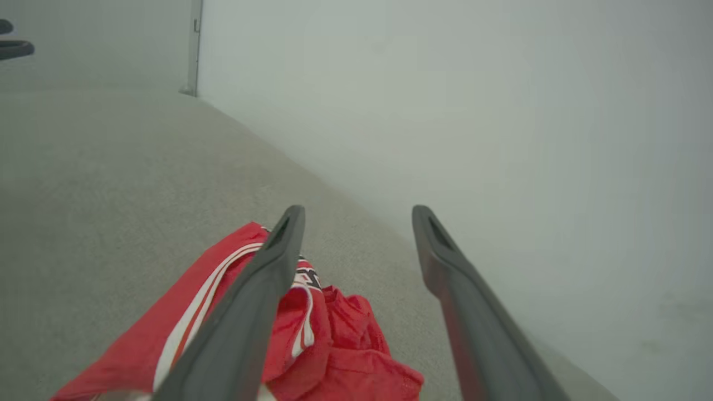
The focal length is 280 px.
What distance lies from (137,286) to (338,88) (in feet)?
1.923

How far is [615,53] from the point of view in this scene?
400 mm

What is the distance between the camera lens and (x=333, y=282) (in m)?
0.307

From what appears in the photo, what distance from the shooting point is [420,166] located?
623 mm

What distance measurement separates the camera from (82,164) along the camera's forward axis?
31.6cm

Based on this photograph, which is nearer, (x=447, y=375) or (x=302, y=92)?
(x=447, y=375)

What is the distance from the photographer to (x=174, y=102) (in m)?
0.515

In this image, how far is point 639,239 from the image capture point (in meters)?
0.446

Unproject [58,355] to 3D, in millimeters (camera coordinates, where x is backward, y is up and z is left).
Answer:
(-183, -116, 216)

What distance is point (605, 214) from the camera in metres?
0.464

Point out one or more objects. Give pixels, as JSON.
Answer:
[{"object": "garment", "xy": [335, 345]}]

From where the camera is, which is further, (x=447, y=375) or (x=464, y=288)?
(x=447, y=375)

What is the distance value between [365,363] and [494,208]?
18.23 inches

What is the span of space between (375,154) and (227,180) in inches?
15.05

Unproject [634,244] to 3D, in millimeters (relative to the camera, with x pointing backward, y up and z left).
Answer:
(-451, -84, -491)

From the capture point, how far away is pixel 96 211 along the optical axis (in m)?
0.275

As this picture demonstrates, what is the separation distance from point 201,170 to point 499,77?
1.730ft

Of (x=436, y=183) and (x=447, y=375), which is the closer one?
(x=447, y=375)
